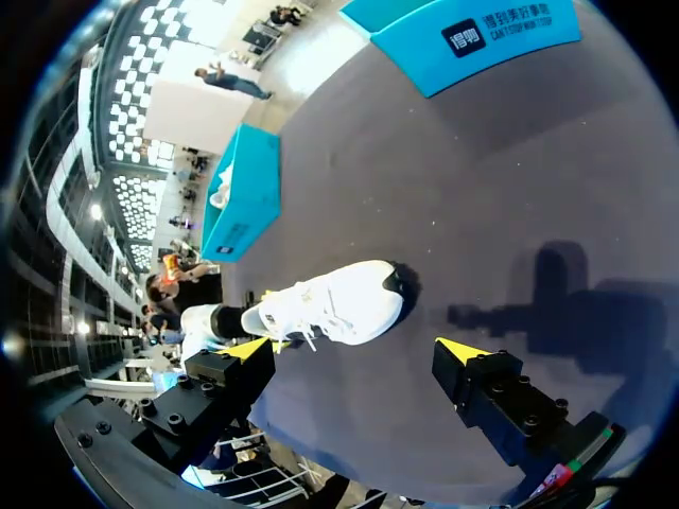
[request] 40 cm: is the shoe @ (333, 302) farther than that from the camera? (Y/N)
[reply] N
[request] How far is the spot at (306, 332) from me, looking through this camera? A rough figure will do. Tell me briefly.
[reply] Somewhere near 29 cm.
[request] Along the viewing direction, how far away is the spot at (383, 424)? A rough figure will do. Tell me briefly.
[reply] Approximately 28 cm.
[request] Tell me the distance from the viewpoint to the spot at (209, 371). A rough figure will do. Answer in a sentence.
[reply] Its depth is about 6 cm.
[request] What's farther from the viewpoint: the spot at (420, 115) or the spot at (312, 242)? Answer in a sentence.
[reply] The spot at (312, 242) is further.
[request] From this vantage point, how far off is the spot at (365, 77)? A rough figure will do. Tell me briefly.
[reply] 37 cm, roughly.
[request] Camera distance of the spot at (528, 160)? A rough figure will do. Answer in a sentence.
[reply] The depth is 18 cm.
